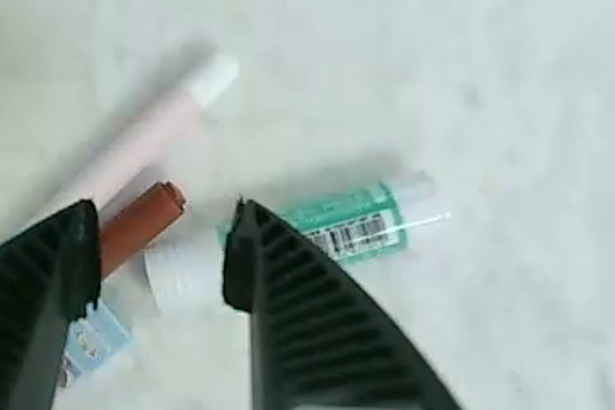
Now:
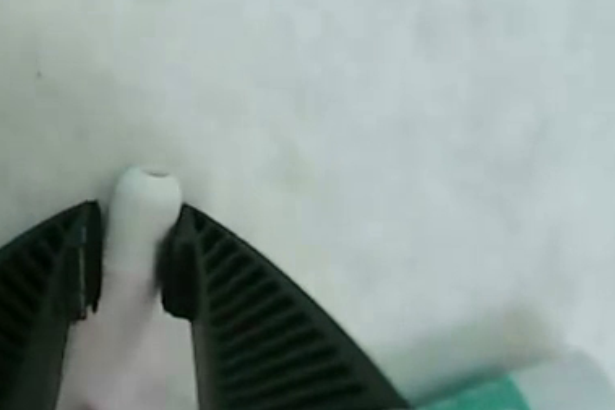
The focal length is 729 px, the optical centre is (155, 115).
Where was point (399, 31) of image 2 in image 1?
[363, 36]
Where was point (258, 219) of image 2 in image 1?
[269, 136]
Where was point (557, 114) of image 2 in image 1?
[447, 97]
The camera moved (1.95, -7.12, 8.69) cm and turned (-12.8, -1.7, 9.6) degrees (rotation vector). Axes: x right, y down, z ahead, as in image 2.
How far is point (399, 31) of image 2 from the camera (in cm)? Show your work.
In image 1: (363, 36)
Lens distortion: small
Corrected for the turn = (363, 36) rotated by (12.8, 1.7, -9.6) degrees = (368, -175)
Disparity in y = -175 - 31 = -206 px
Pixels from centre = -175 - 115 = -290 px
Depth = (focal length * move down - pixels from centre * move ahead) / disparity = (729 * (-7.12) - (-290) * 8.69) / (-206) = (-5190.48 - (-2520.1)) / (-206) = -2670.38 / (-206) = 13.0 cm
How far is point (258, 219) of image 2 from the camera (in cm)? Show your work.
In image 1: (269, 136)
Lens distortion: small
Corrected for the turn = (269, 136) rotated by (12.8, 1.7, -9.6) degrees = (282, -50)
Disparity in y = -50 - 219 = -269 px
Pixels from centre = -50 - 115 = -165 px
Depth = (focal length * move down - pixels from centre * move ahead) / disparity = (729 * (-7.12) - (-165) * 8.69) / (-269) = (-5190.48 - (-1433.85)) / (-269) = -3756.63 / (-269) = 14.0 cm
